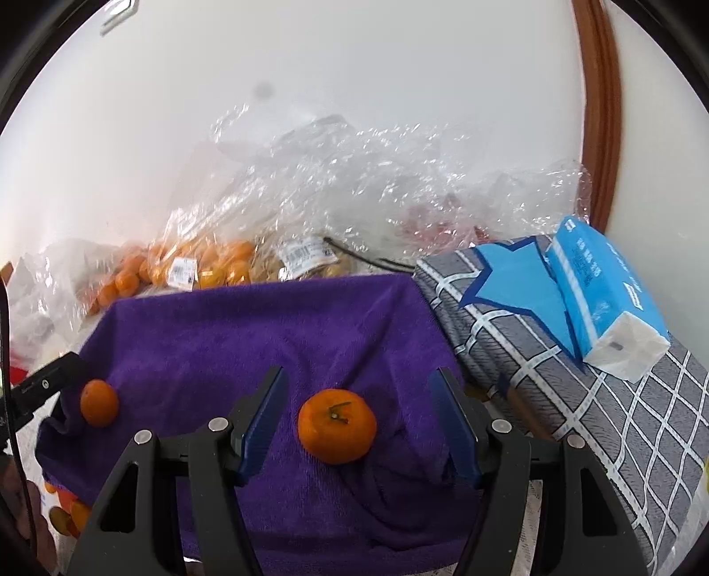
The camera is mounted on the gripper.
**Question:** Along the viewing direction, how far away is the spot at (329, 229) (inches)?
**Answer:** 11.3 in

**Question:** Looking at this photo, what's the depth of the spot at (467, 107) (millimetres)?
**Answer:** 286 mm

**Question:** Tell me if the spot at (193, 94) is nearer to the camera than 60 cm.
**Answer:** yes

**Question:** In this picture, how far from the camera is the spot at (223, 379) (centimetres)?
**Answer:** 18.4 cm

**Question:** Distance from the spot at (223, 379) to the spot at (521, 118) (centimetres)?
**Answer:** 49.6 cm

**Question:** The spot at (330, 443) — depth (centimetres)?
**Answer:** 12.1 cm

